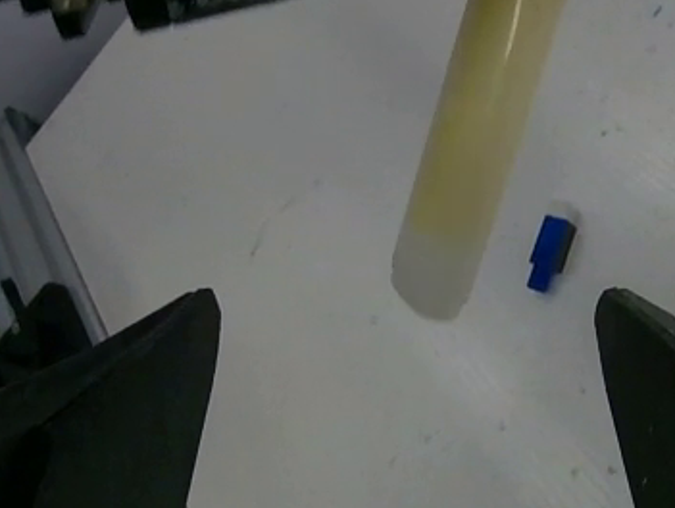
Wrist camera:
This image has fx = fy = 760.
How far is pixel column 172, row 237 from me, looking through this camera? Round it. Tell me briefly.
Pixel column 172, row 237 is at a depth of 0.49 m.

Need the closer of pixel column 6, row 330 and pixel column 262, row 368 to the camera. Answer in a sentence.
Checking pixel column 6, row 330 against pixel column 262, row 368, the one with less depth is pixel column 262, row 368.

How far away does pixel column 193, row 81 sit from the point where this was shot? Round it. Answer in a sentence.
Pixel column 193, row 81 appears at a camera distance of 0.52 m.

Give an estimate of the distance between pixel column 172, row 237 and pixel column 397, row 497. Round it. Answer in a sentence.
The Euclidean distance from pixel column 172, row 237 to pixel column 397, row 497 measures 0.23 m.

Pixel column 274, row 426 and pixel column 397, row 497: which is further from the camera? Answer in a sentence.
Comparing how far pixel column 274, row 426 and pixel column 397, row 497 are from the camera, the farther is pixel column 274, row 426.

